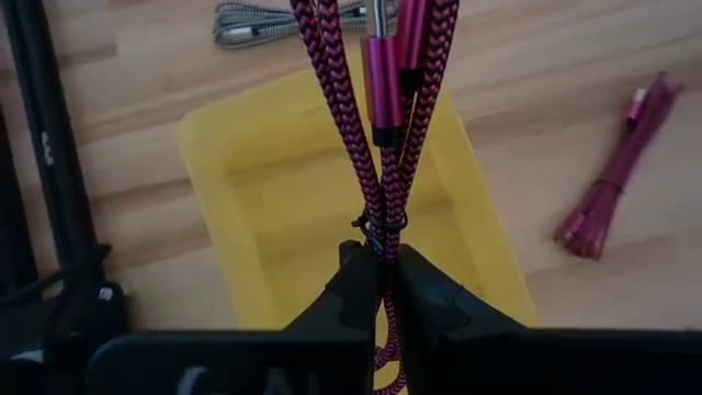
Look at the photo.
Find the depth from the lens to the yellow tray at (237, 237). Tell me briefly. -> I'd estimate 30.5 cm.
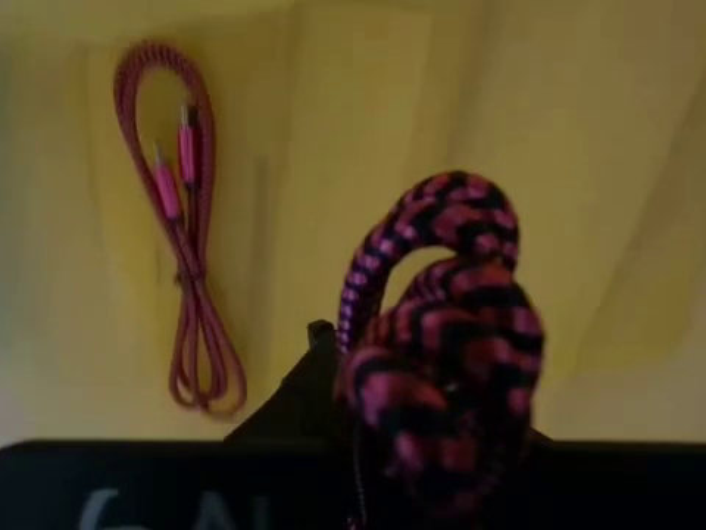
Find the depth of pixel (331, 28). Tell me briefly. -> I'd estimate 15.7 cm.
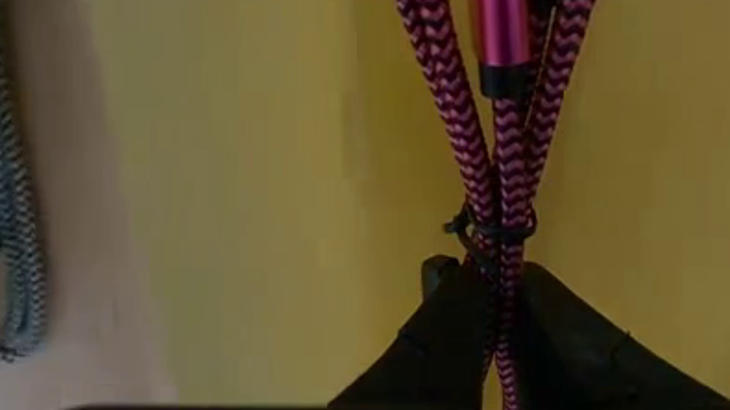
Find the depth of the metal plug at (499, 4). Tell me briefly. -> I'd estimate 7.5 cm.
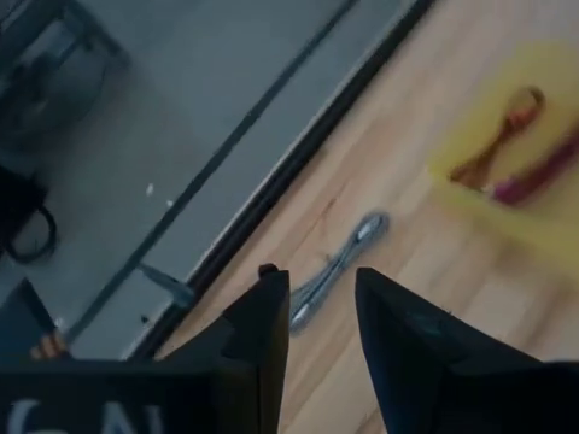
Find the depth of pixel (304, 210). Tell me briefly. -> I'd estimate 49.0 cm.
